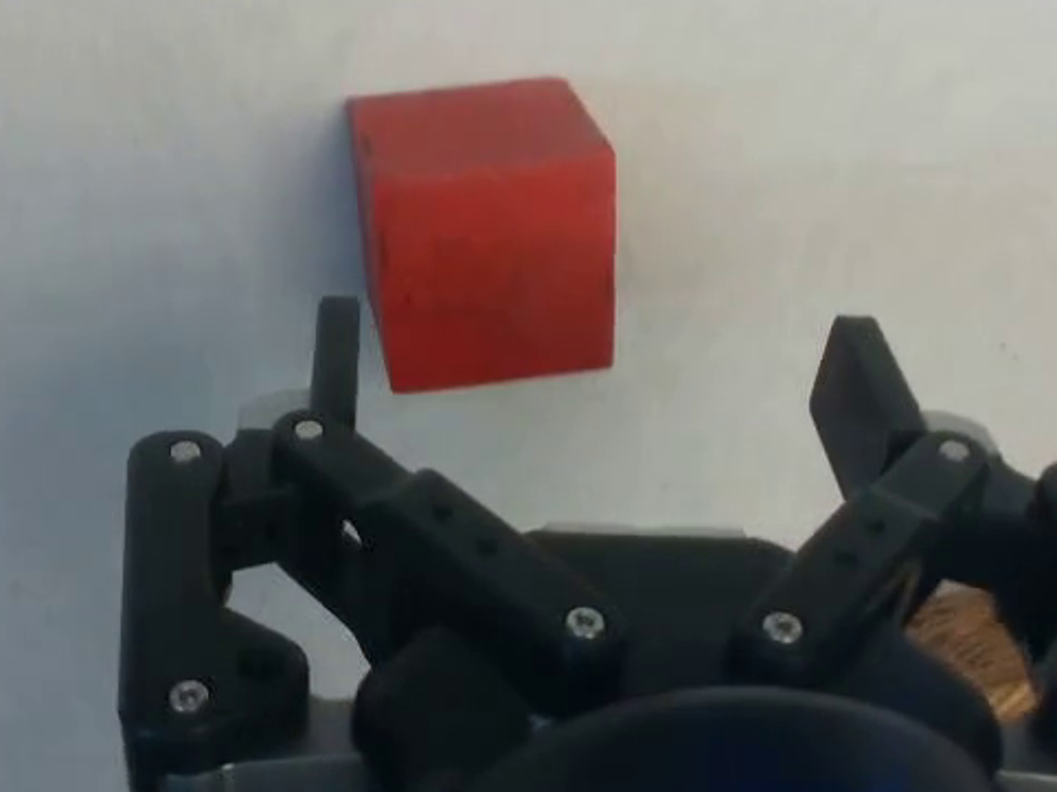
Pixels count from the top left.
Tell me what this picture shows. It shows an open black gripper near a red cube on a pale surface.
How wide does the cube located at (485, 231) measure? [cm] 4.9 cm
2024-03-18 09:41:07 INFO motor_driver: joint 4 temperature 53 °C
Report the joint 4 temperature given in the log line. The joint 4 temperature is 53 °C.
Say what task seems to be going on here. The gripper seems to be getting into position to pick up an object.
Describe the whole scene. A red block with slightly worn edges sits on a whitish surface. Below it in the view, a black two-fingered gripper with silver screws is held open. A patch of something brown shows through a gap at the lower right.
